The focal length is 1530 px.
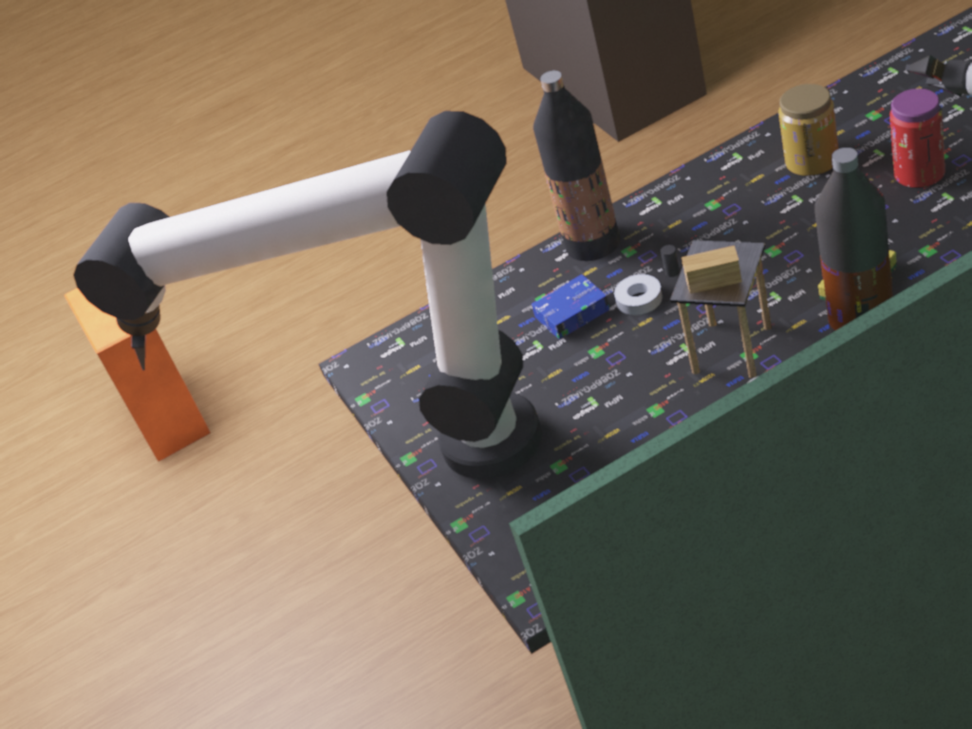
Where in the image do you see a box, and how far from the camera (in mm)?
(570, 307), 2251 mm

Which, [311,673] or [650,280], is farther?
[311,673]

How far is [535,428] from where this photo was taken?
208.3 cm

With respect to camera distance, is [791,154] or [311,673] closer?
[791,154]

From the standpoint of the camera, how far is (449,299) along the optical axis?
74.13 inches

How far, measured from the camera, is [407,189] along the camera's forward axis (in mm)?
1746

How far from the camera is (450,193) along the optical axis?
172.7cm

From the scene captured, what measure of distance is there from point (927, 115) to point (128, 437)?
1.842 metres

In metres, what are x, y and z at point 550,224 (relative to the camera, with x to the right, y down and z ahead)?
(0.145, -0.317, 3.463)

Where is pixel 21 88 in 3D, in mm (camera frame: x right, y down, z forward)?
(-1385, -822, 4556)

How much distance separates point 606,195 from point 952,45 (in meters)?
0.696

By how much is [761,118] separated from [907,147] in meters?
1.335

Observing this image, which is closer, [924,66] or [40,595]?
[924,66]

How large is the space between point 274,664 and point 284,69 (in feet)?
6.734

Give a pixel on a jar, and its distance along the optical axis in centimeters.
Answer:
[917,138], 223.2 centimeters

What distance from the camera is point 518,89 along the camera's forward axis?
153.44 inches

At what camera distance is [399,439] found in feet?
7.148

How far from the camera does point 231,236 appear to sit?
75.31 inches

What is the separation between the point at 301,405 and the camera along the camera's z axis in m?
3.220
